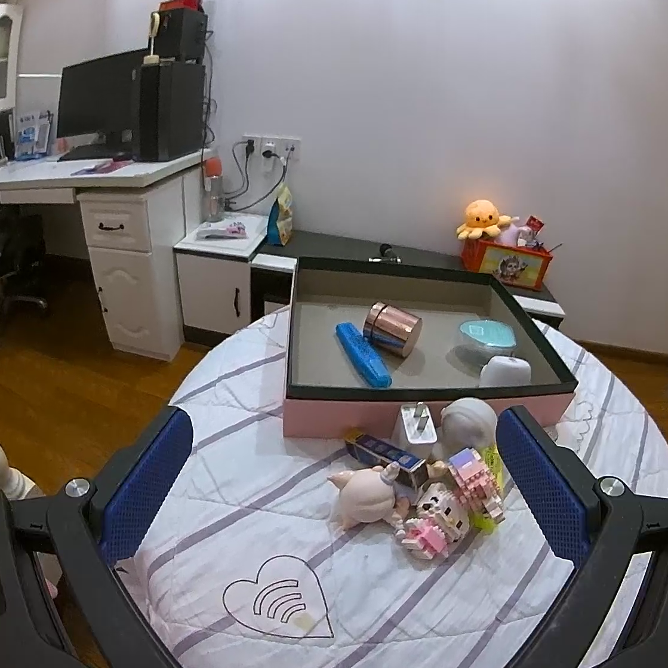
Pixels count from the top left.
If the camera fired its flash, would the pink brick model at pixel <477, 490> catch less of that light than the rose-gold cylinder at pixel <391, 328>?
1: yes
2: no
2: no
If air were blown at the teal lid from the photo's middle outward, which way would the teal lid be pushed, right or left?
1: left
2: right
2: right
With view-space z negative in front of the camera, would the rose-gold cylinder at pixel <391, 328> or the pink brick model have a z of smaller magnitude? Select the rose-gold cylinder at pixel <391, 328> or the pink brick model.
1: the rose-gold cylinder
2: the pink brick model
2: the pink brick model
